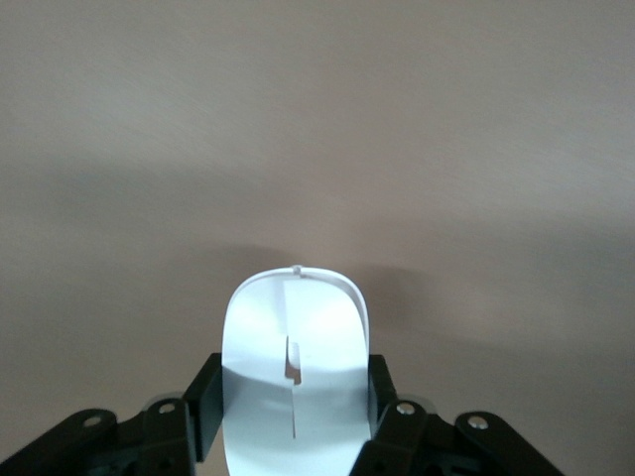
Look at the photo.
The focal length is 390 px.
Operator: Compute the depth of the spot at pixel [391, 181] in camera coordinates. Give it in cm.
Robot: 19.6
Operator: Let me know the depth of the white mouse @ [294, 372]. Give it in cm.
Robot: 13.7
Operator: quick q: the spot at pixel [206, 393] farther from cam than the spot at pixel [42, 257]?
Robot: no
Operator: Estimate depth: the spot at pixel [133, 59]. Give it in cm.
Robot: 20.1
Operator: Calculate the distance from the white mouse @ [294, 372] to the spot at pixel [206, 393]. Give it in cm.
Robot: 3.0
Operator: Depth estimate for the spot at pixel [399, 160], please. Give it in cm.
Robot: 19.4
